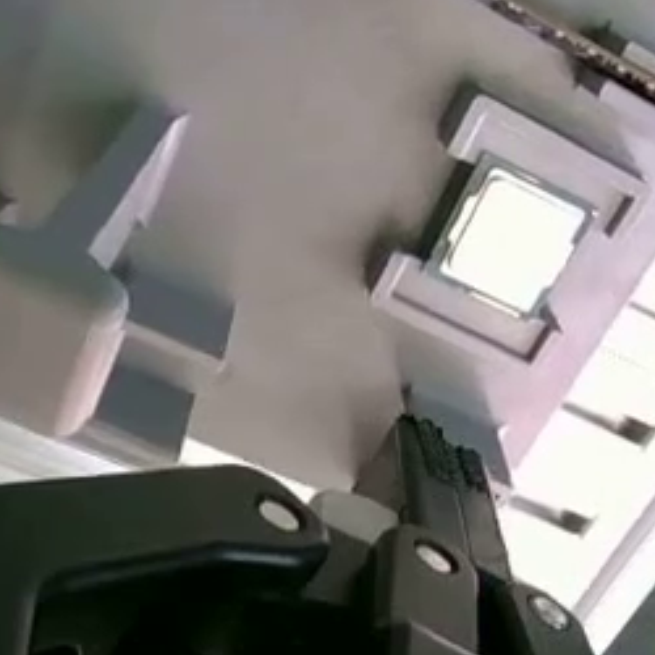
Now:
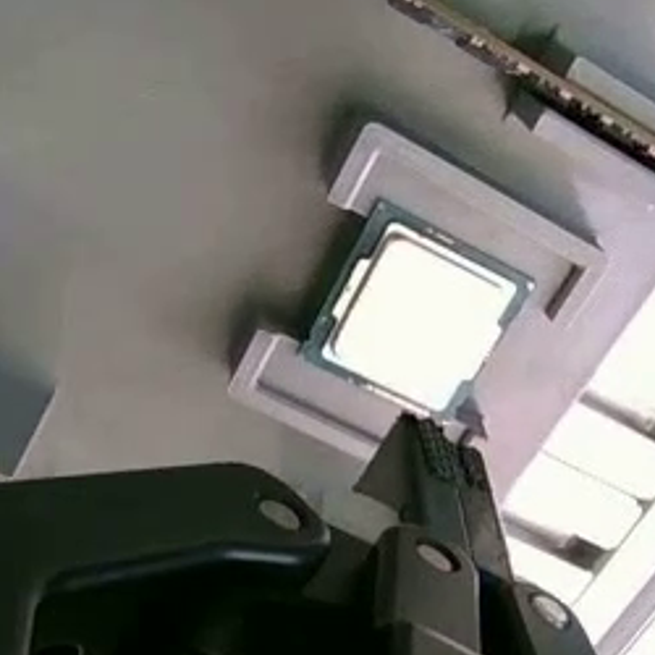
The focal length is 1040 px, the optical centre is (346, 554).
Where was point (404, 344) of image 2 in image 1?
[501, 259]
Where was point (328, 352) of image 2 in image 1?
[445, 268]
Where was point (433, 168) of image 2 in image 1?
[524, 127]
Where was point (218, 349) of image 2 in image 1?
[358, 272]
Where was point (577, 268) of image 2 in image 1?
[629, 198]
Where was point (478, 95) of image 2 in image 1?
[555, 73]
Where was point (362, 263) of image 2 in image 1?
[471, 199]
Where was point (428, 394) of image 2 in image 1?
[517, 298]
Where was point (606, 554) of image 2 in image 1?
[652, 430]
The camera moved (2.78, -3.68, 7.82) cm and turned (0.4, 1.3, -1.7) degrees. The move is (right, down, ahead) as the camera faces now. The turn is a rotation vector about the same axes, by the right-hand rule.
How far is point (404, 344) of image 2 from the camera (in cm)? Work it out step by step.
In image 1: (501, 259)
Lens distortion: small
Without the rotation = (501, 259) rotated by (-0.4, -1.3, 1.7) degrees = (485, 272)
Disparity in x = 485 - 404 = 81 px
Pixels from centre = 485 - 346 = 139 px
Depth = (focal length * move right - pixels from centre * move ahead) / disparity = (1040 * 2.78 - 139 * 7.82) / 81 = (2891.2 - 1086.98) / 81 = 1804.22 / 81 = 22.3 cm
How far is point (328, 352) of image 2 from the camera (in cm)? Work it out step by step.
In image 1: (445, 268)
Lens distortion: small
Without the rotation = (445, 268) rotated by (-0.4, -1.3, 1.7) degrees = (429, 279)
Disparity in x = 429 - 328 = 101 px
Pixels from centre = 429 - 346 = 83 px
Depth = (focal length * move right - pixels from centre * move ahead) / disparity = (1040 * 2.78 - 83 * 7.82) / 101 = (2891.2 - 649.06) / 101 = 2242.14 / 101 = 22.2 cm
